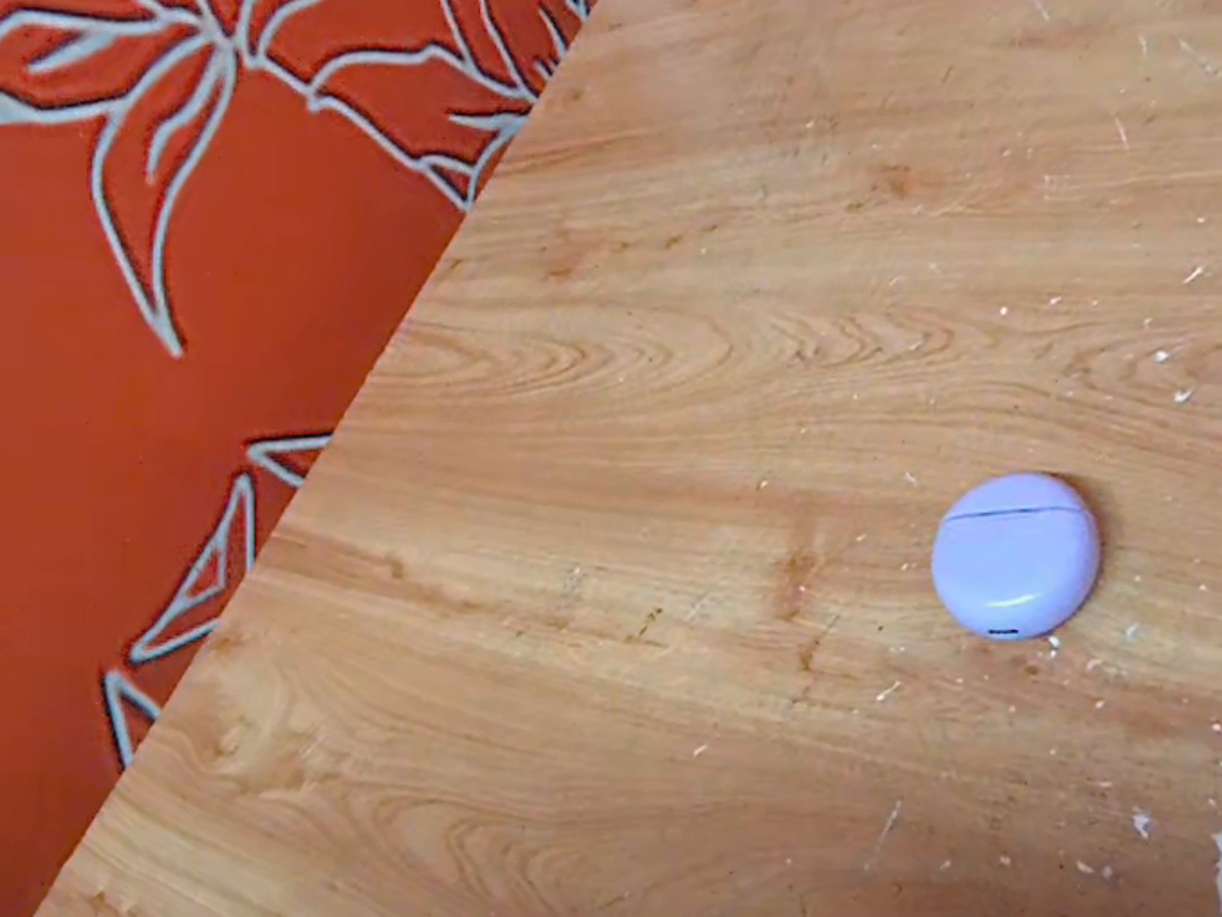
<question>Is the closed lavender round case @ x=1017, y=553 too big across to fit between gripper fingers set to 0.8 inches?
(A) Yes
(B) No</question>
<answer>A</answer>
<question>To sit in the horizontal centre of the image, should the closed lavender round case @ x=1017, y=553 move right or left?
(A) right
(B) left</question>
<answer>B</answer>
